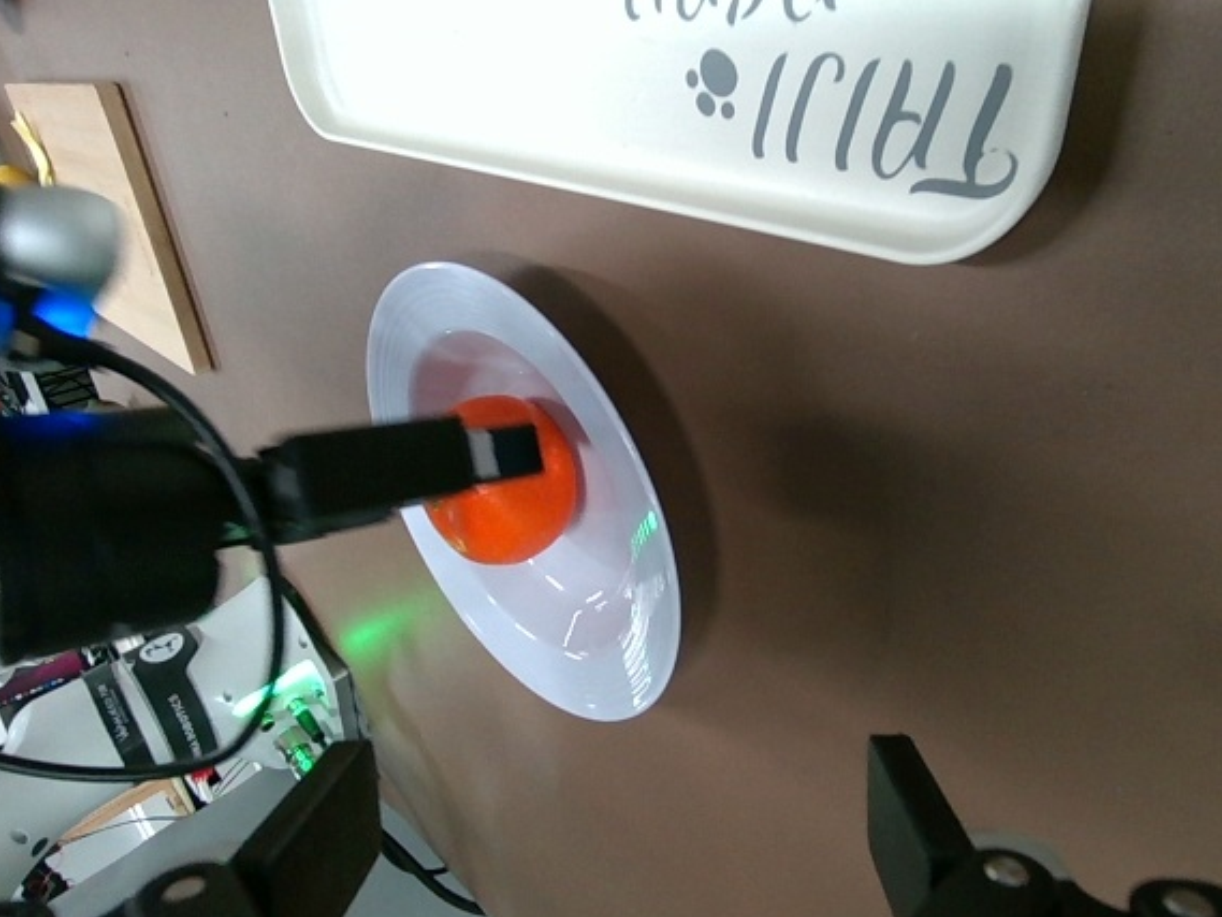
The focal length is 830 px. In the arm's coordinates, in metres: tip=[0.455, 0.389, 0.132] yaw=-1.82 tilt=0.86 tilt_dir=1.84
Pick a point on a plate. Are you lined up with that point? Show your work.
Plate: at (600, 613)
Spot straight below the gripper: (953, 492)
Error right in the image ≈ -0.146 m
Error up in the image ≈ -0.119 m
Image right, in the arm's axes = (cos(yaw), sin(yaw)) = (cos(-1.82), sin(-1.82)) = (-0.247, -0.969)
Image up, in the arm's axes = (-sin(yaw), cos(yaw)) = (0.969, -0.247)
Move = error right × image right + error up × image up = -0.146 × (-0.247, -0.969) + (-0.119) × (0.969, -0.247) = (-0.079, 0.171) m
Goal = tip + move = (0.455, 0.389) + (-0.079, 0.171) = (0.376, 0.560) m
Length of the move = √((-0.079)² + 0.171²) = 0.188 m
Lined up (within 0.02 m)? 0.188 ≥ 0.02, so no
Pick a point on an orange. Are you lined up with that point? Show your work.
Orange: at (505, 497)
Spot straight below the gripper: (953, 492)
Error right in the image ≈ -0.165 m
Error up in the image ≈ -0.050 m
Image right, in the arm's axes = (cos(yaw), sin(yaw)) = (cos(-1.82), sin(-1.82)) = (-0.247, -0.969)
Image up, in the arm's axes = (-sin(yaw), cos(yaw)) = (0.969, -0.247)
Move = error right × image right + error up × image up = -0.165 × (-0.247, -0.969) + (-0.050) × (0.969, -0.247) = (-0.008, 0.172) m
Goal = tip + move = (0.455, 0.389) + (-0.008, 0.172) = (0.447, 0.561) m
Length of the move = √((-0.008)² + 0.172²) = 0.172 m
Lined up (within 0.02 m)? 0.172 ≥ 0.02, so no
